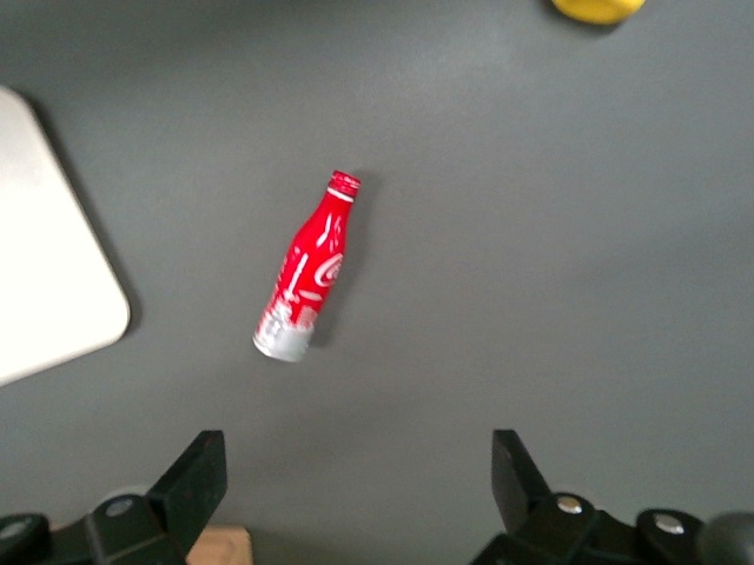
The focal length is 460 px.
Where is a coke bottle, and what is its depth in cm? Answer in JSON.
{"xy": [304, 273], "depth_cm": 41.2}
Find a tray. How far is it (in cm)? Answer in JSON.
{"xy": [47, 293], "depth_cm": 46.4}
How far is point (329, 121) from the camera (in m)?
0.440
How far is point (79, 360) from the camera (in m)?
0.482
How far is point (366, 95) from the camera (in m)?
0.435
